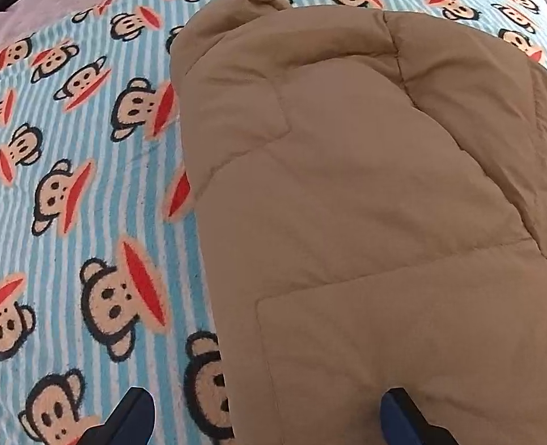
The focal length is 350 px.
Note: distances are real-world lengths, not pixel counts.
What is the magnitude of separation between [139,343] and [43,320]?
92mm

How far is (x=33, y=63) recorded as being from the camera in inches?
14.93

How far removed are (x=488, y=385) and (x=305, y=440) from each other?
76 millimetres

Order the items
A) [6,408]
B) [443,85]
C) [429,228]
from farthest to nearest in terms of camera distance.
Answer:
[6,408], [443,85], [429,228]

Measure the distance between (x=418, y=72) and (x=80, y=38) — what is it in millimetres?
446

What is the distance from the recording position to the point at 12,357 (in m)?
0.211

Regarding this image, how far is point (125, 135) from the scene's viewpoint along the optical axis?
0.303 meters

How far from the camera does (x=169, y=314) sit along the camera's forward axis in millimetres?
223

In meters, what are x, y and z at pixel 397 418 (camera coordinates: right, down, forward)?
(0.040, 0.058, 0.091)

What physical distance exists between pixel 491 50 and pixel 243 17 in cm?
15.2

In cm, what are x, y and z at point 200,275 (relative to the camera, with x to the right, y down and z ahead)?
(-5.1, 3.5, 23.6)

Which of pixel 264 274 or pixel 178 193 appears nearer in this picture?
pixel 264 274

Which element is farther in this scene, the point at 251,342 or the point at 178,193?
the point at 178,193

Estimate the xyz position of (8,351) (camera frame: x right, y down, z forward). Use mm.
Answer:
(-221, 93, 214)

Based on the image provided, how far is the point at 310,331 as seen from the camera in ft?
0.415

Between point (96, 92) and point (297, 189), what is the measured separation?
0.311 m

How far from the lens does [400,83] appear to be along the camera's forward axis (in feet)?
0.556

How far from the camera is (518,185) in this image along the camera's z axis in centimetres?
13.4

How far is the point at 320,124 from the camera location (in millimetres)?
158

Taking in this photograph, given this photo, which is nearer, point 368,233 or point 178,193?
point 368,233

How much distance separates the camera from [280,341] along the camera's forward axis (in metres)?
0.128

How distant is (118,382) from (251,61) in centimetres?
21.9

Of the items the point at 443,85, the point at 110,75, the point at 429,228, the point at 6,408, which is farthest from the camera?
the point at 110,75
